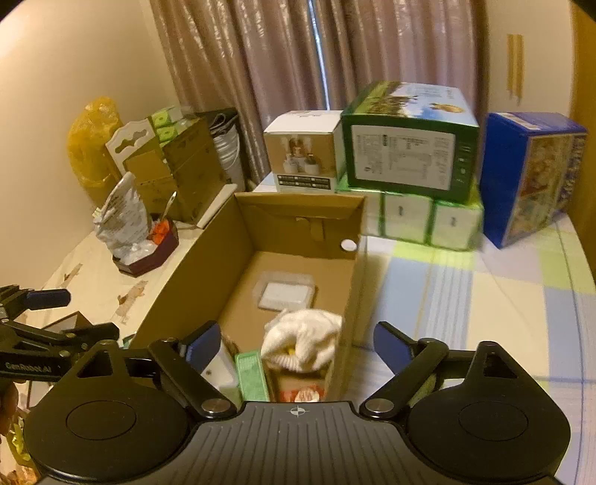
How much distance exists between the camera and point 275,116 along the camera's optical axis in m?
1.46

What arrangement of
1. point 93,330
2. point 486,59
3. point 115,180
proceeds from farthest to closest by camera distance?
point 115,180
point 486,59
point 93,330

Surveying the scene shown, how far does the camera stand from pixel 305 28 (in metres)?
1.02

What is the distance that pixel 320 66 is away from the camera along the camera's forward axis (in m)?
1.15

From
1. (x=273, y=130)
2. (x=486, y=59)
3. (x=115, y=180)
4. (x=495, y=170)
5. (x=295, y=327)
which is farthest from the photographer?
(x=115, y=180)

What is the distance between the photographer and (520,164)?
29.9 cm

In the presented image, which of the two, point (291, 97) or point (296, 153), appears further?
point (291, 97)

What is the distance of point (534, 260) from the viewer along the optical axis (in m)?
0.37

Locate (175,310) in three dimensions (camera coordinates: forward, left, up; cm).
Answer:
(32.1, 15.3, -6.7)

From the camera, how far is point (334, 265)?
1.501 feet

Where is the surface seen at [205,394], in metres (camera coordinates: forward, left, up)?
(0.061, 0.023, -0.034)

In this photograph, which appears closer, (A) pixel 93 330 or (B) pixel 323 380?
(A) pixel 93 330

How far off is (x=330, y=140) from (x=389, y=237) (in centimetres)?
19.8

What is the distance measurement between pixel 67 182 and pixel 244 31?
4.152ft

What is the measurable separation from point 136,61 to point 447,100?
1851 millimetres

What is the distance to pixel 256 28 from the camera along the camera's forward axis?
1074mm

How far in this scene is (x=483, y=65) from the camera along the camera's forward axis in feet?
2.73

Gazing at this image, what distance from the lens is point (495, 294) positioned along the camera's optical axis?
35.2 cm

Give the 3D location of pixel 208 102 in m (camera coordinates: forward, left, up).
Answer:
(1.558, 0.582, 1.018)

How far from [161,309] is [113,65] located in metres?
1.75

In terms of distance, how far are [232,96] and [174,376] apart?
1.70 metres

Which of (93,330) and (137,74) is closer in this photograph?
(93,330)

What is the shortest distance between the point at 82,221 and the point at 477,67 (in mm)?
2233
